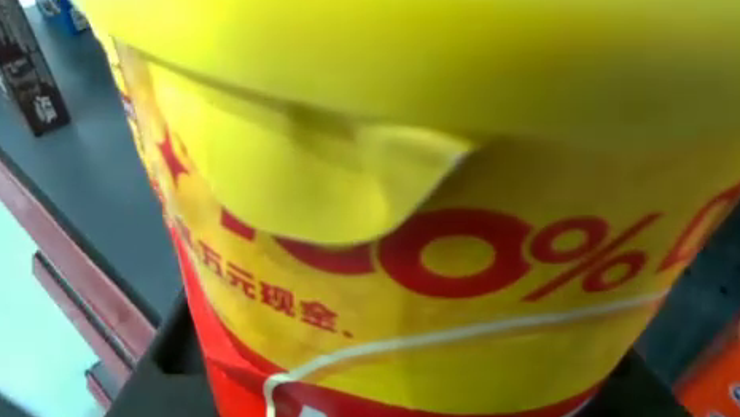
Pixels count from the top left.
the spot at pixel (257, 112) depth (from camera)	4.1 centimeters
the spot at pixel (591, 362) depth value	6.1 centimeters
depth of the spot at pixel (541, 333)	5.4 centimeters
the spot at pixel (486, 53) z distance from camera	3.6 centimeters
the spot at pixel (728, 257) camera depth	33.0 centimeters
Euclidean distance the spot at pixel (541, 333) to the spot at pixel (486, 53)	3.1 centimeters
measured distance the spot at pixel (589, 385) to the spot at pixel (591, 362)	0.7 centimeters
